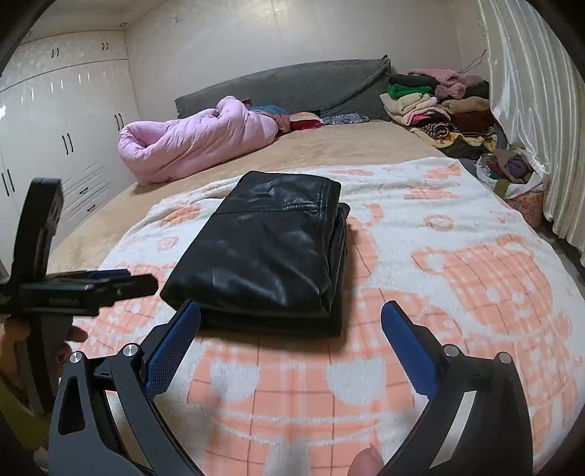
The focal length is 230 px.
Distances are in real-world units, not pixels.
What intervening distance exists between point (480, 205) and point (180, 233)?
0.710 metres

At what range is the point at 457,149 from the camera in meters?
1.140

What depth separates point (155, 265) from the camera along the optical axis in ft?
1.322

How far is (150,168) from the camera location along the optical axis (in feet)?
3.122

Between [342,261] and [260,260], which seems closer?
[260,260]

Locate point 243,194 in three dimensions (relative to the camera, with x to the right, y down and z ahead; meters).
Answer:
(-0.077, -0.074, 0.354)

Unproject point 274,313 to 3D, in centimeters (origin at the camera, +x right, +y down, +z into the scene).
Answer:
(-1.5, 6.7, 19.9)

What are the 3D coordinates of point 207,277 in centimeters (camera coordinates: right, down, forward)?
(-8.9, 4.0, 22.5)

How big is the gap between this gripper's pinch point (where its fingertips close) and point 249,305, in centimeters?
8.9

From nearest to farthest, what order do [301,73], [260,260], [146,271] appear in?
[260,260] → [146,271] → [301,73]

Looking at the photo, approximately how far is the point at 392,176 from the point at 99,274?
2.172 feet

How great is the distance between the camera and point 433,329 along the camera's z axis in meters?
0.195

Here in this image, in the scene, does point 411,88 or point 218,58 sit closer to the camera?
point 411,88

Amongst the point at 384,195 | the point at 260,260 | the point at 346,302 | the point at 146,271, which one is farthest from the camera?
the point at 384,195

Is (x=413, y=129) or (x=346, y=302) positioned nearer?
(x=346, y=302)

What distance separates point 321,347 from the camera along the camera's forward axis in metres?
0.218

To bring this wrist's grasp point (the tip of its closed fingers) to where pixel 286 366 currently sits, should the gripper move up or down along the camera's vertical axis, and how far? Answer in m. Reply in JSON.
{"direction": "down", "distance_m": 0.094}

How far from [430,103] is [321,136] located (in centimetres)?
87.2

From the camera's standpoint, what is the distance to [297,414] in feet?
0.532

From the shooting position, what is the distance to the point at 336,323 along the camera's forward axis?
21.1 centimetres

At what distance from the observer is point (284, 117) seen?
1.407 metres

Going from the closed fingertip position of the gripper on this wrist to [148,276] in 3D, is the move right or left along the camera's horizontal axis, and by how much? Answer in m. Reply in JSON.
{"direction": "left", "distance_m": 0.117}

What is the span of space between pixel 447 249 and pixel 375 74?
192.1 cm

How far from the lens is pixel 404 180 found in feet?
1.623

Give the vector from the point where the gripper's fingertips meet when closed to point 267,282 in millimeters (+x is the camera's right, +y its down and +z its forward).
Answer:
(-23, 3, 77)

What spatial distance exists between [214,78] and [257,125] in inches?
55.68

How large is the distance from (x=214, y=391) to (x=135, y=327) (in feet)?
0.595
